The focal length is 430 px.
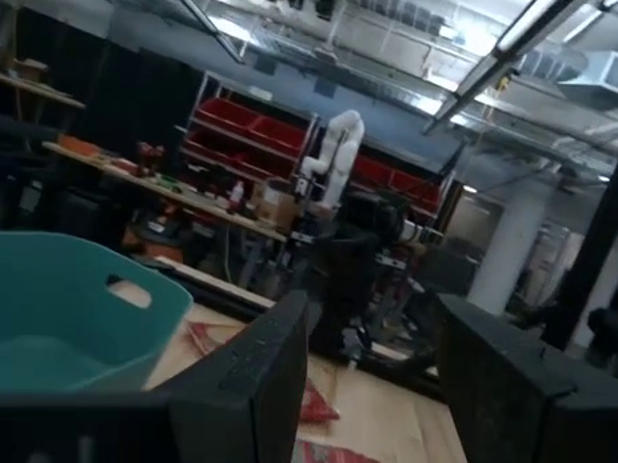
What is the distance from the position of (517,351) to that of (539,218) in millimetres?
5379

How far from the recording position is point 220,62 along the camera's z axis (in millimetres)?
5015

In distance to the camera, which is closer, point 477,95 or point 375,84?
point 477,95

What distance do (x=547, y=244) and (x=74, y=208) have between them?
462.6 centimetres

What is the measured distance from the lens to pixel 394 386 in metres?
0.747

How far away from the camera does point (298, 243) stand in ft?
2.034

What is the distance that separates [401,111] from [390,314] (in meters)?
2.596

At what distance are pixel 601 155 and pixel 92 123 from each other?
523.0 centimetres

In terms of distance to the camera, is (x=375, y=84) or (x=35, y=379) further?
(x=375, y=84)

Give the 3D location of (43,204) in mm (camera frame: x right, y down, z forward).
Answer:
(-1655, -166, 2789)

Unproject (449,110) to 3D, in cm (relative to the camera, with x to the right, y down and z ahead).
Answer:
(157.8, -136.6, 478.2)

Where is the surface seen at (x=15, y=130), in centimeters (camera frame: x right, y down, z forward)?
(-216.9, -75.1, 332.2)

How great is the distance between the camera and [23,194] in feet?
9.226

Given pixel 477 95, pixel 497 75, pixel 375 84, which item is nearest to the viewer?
pixel 497 75

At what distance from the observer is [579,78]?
3.395 metres

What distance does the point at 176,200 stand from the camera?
286.7 centimetres

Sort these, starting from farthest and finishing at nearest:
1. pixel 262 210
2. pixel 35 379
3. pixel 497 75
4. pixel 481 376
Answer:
pixel 497 75, pixel 262 210, pixel 35 379, pixel 481 376

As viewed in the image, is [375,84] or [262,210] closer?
[262,210]

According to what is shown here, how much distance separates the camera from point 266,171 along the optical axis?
4183 millimetres

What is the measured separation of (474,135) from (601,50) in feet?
5.236

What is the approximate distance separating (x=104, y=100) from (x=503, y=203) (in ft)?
14.081

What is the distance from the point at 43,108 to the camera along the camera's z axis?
377.2 cm

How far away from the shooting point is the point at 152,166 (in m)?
3.175
